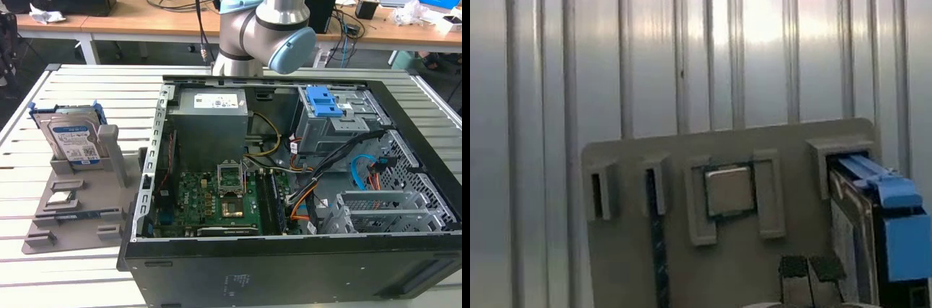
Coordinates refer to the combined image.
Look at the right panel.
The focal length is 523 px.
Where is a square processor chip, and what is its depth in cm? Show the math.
Pixel: (727, 189)
Edges: (727, 167), (731, 215)
Apparent size = √((731 − 727)² + (215 − 167)²) = 48 px
Physical size ≈ 3.3 cm
Depth = focal length × physical size / apparent size = 523 × 3.3 / 48 = 36.0 cm
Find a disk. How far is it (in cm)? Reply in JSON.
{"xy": [882, 219], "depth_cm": 21.9}
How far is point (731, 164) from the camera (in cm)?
36.1
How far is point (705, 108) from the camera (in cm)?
37.6
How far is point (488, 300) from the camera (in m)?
0.365
